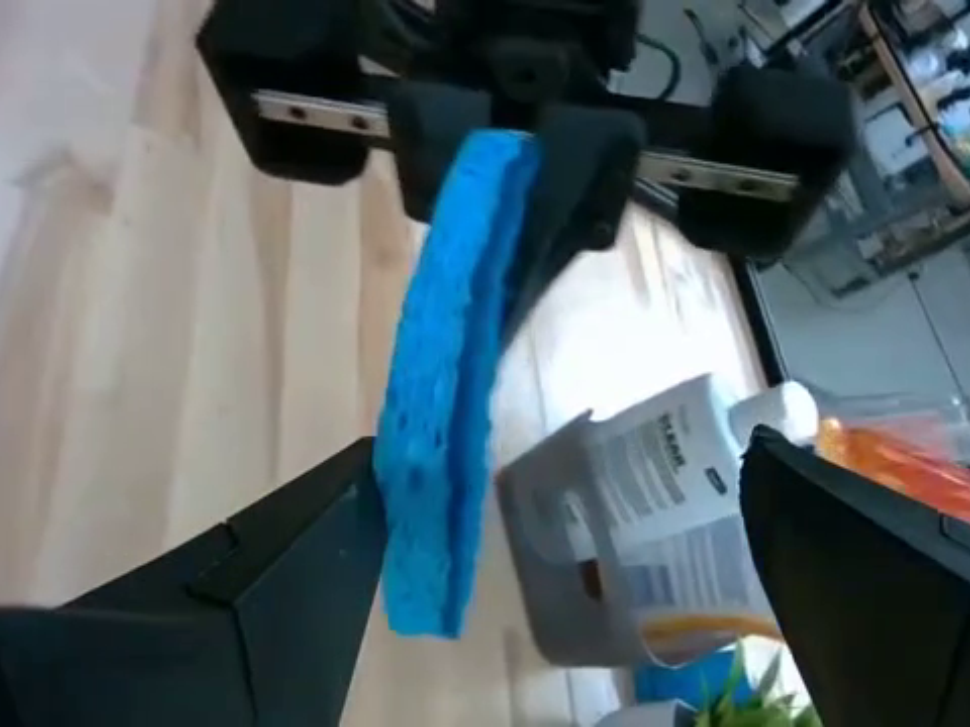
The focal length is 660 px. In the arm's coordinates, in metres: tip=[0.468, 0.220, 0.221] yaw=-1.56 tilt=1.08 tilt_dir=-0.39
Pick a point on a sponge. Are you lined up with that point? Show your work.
Sponge: at (443, 384)
Where the gripper would land if lowered vertically: (205, 663)
Offset right in the picture ≈ -0.024 m (measured parallel to the ground, though from here the point appears right of the landing spot)
Offset up in the picture ≈ 0.010 m
Picture right, in the arm's axes = (cos(yaw), sin(yaw)) = (cos(-1.56), sin(-1.56)) = (0.011, -1.000)
Picture up, in the arm's axes = (-sin(yaw), cos(yaw)) = (1.000, 0.011)
Move = offset right * picture right + offset up * picture up = -0.024 * (0.011, -1.000) + 0.010 * (1.000, 0.011) = (0.010, 0.024) m
Goal = tip + move = (0.468, 0.220) + (0.010, 0.024) = (0.478, 0.244) m
Length of the move = sqrt(0.010^2 + 0.024^2) = 0.026 m
Lined up (within 0.02 m)? 0.026 >= 0.02, so no
